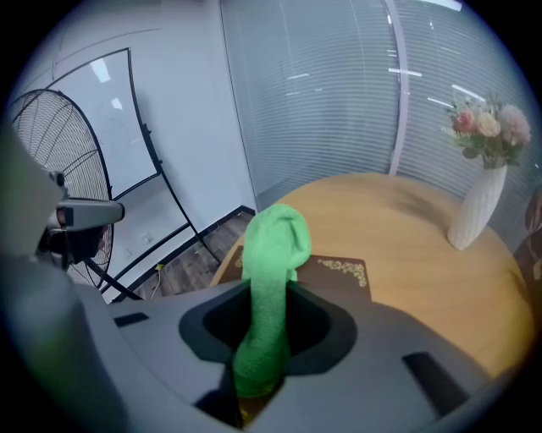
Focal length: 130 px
Query: The point at x=235, y=271 or the cloth, farther from camera? Return JSON.
Result: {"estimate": "point at x=235, y=271"}
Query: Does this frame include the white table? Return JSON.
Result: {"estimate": false}
Query: Distance of the point at x=306, y=113 from the lens? Answer in cm. Return JSON.
Result: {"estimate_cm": 57.1}
